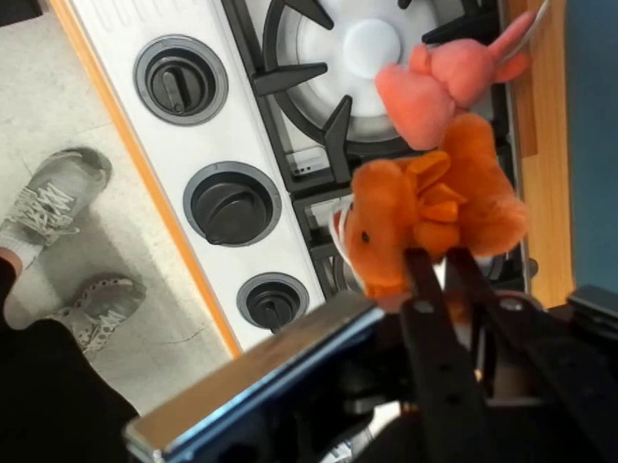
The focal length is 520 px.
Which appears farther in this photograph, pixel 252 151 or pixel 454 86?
pixel 252 151

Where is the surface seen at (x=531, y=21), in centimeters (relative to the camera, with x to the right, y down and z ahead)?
(11.0, -10.4, 25.0)

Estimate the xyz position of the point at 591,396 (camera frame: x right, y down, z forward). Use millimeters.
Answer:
(49, 29, 88)

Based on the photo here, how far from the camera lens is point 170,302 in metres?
1.096

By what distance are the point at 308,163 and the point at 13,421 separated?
0.539 meters

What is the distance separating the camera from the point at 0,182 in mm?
944

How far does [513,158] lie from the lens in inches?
12.53

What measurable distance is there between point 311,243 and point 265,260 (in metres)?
0.033

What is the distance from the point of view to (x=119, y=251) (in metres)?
1.026

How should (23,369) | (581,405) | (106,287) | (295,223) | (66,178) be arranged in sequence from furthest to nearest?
(106,287) > (66,178) > (23,369) > (295,223) > (581,405)

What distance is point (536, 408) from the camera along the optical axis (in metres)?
0.093

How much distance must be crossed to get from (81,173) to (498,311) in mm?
877

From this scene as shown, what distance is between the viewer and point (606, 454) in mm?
75

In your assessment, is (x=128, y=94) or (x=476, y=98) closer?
(x=476, y=98)

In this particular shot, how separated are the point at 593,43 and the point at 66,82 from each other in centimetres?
83.0

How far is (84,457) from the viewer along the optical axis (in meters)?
0.696

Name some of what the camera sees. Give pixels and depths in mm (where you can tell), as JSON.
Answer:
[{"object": "burner", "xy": [370, 48], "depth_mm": 266}, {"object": "orange toy", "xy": [427, 203]}, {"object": "pink toy", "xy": [455, 78], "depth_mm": 240}]

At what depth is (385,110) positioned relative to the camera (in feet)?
0.932
